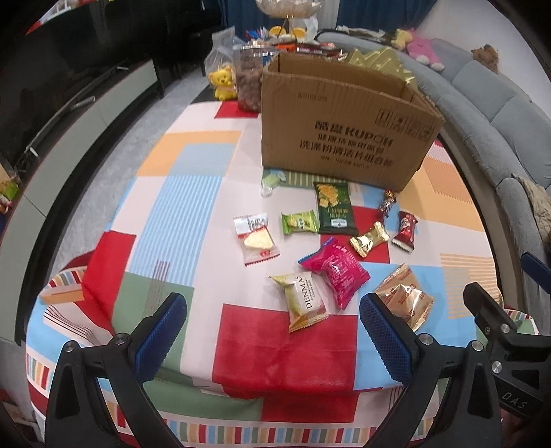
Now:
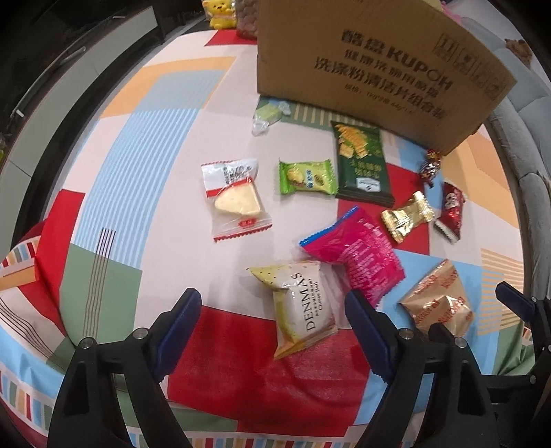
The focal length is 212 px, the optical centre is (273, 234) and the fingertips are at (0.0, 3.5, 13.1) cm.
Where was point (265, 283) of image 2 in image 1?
[280, 282]
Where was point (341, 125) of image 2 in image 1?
[320, 184]
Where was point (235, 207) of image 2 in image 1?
[257, 244]
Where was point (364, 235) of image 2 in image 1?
[338, 254]
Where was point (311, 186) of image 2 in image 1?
[302, 228]
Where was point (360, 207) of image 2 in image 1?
[334, 237]
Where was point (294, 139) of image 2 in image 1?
[290, 198]
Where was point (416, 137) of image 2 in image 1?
[375, 182]
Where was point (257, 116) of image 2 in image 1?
[264, 183]
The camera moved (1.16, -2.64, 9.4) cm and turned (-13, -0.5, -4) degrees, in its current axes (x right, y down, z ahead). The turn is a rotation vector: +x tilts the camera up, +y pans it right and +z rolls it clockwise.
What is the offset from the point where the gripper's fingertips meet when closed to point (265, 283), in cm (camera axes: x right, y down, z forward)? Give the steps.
In image 1: (280, 282)
Lens distortion: small
Without the rotation = (280, 282) rotated by (13, 0.5, 4) degrees = (280, 234)
Parallax in y = 234 - 283 = -49 px
Pixels from centre = 234 - 234 = 0 px
Depth = (focal length · move down - pixels from centre · move ahead) / parallax = (212 · (-2.64) - 0 · 9.4) / (-49) = (-559.68 - 0) / (-49) = -559.68 / (-49) = 11.4 cm
Right of the camera = (x - centre x) · depth / focal length = (265 - 273) · 11.4 / 212 = -0.4 cm
Down from the camera = (y - centre y) · depth / focal length = (283 - 234) · 11.4 / 212 = 2.6 cm
Offset = (right, down, depth) - fingertips = (-0.4, 2.6, 11.4) - (0.0, 3.5, 13.1) = (-0.4, -0.9, -1.7) cm
If I closed now, would that point be between the fingertips? maybe
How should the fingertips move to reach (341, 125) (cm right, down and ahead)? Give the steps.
In image 1: (320, 184)
Lens distortion: too large to triangulate
Depth ≈ 17.5 cm
Right of the camera ≈ 6.5 cm
Down from the camera ≈ -10.3 cm
Offset = (right, down, depth) - fingertips = (6.5, -10.3, 17.5) - (0.0, 3.5, 13.1) = (6.5, -13.8, 4.4) cm
If I closed now, would that point be between the fingertips? no
